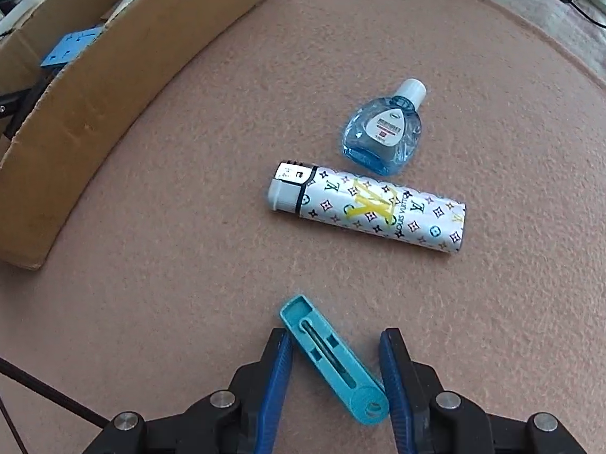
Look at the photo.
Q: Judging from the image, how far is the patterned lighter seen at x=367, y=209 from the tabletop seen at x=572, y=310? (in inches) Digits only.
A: 4.4
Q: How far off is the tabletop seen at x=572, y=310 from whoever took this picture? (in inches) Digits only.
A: 5.0
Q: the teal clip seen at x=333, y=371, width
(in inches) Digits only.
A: 0.5
